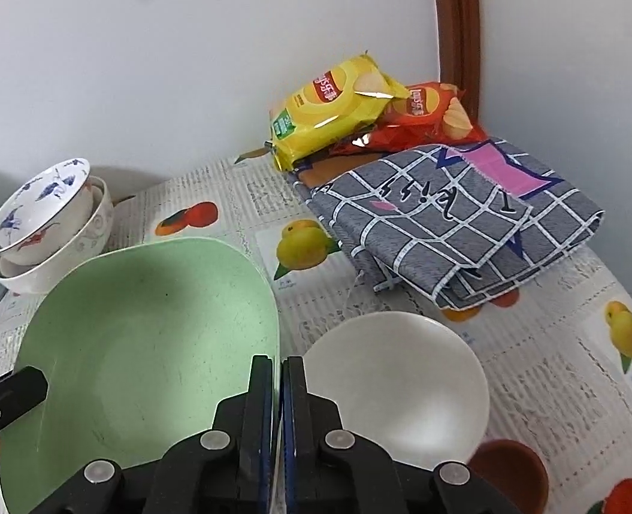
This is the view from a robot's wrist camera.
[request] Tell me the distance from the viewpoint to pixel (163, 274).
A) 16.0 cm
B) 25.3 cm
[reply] A
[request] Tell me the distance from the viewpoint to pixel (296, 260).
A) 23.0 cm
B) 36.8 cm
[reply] B
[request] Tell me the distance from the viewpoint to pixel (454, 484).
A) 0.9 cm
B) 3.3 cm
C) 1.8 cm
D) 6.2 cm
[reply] D
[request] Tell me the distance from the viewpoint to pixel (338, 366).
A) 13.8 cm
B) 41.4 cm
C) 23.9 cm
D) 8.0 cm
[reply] C
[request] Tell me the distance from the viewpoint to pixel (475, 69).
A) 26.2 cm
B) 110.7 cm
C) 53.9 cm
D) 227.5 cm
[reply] C
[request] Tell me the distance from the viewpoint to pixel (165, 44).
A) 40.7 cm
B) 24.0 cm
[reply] A
